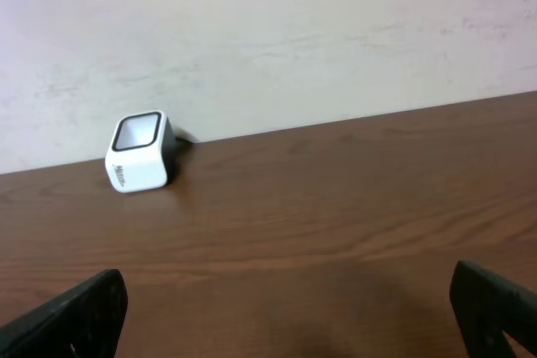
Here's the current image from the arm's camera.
Lining my fingers up with the white cube-shaped scanner at pixel (x=141, y=152) takes a sideways move of twenty-one centimetres to the left.
The white cube-shaped scanner at pixel (x=141, y=152) has a depth from the camera of forty-seven centimetres.
